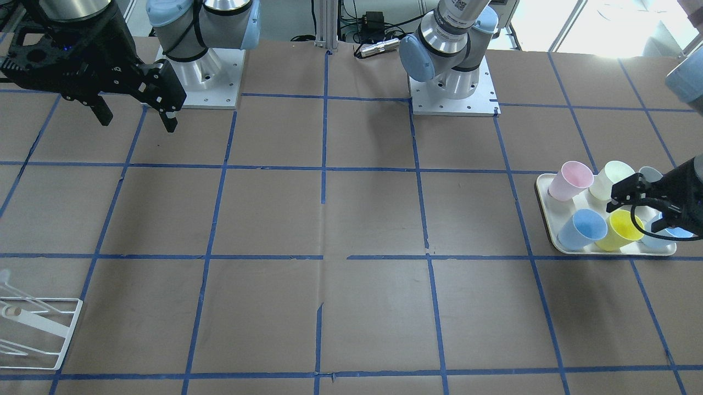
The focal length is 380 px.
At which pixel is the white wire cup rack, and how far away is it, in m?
(48, 326), 0.691 m
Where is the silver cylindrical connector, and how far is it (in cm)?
(381, 46), 117.6 cm
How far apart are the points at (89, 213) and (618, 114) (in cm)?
141.6
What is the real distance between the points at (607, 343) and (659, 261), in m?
0.260
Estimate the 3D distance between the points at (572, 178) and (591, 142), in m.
0.197
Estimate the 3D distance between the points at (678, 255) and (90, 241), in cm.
133.8
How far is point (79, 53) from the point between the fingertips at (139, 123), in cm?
14.1
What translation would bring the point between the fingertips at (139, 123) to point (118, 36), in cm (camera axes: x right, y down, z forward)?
4.4, -6.9, -12.1
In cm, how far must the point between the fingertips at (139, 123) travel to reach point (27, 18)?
17.8
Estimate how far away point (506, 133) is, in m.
1.052
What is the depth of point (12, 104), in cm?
102.8
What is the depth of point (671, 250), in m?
0.895
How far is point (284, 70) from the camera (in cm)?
114.1
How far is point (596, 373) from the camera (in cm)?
75.9
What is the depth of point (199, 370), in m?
0.727
